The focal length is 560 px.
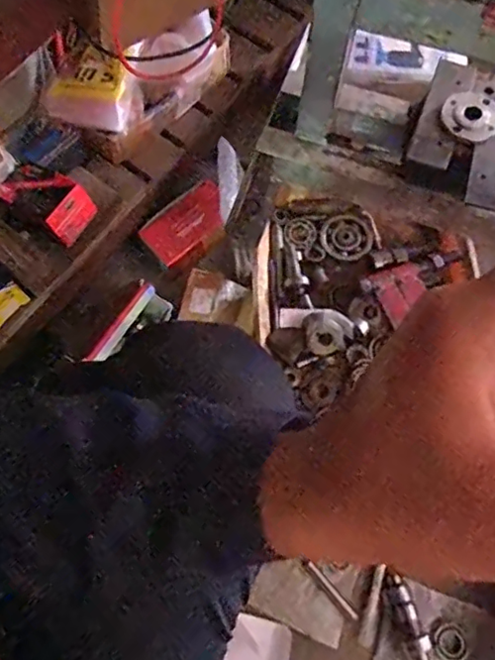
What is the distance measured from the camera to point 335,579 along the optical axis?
695 millimetres

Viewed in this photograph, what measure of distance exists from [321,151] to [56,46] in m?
0.348

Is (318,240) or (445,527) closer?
(445,527)

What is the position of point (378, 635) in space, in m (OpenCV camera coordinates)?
(0.141, 0.329, 0.674)

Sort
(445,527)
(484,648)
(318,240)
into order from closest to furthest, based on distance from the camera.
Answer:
1. (445,527)
2. (484,648)
3. (318,240)

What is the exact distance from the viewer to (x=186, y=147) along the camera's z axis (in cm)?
75.8

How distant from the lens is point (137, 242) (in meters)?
0.745

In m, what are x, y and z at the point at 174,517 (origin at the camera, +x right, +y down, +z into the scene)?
(-0.065, 0.161, 0.512)

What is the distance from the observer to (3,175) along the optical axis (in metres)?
0.593

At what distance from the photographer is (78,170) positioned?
67.1 cm

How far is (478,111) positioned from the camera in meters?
0.533

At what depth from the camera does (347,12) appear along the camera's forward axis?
17.05 inches

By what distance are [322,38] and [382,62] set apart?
0.283 metres

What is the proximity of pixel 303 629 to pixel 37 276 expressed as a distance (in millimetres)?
497

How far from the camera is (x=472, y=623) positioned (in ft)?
2.230

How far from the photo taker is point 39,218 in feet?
1.916

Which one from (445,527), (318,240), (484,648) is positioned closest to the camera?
(445,527)

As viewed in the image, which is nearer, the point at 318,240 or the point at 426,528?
the point at 426,528

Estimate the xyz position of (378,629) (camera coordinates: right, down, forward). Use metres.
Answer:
(0.141, 0.323, 0.675)

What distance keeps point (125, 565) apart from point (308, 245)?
0.479m

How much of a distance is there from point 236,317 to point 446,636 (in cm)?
42.8

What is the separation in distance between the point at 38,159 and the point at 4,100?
0.079 meters
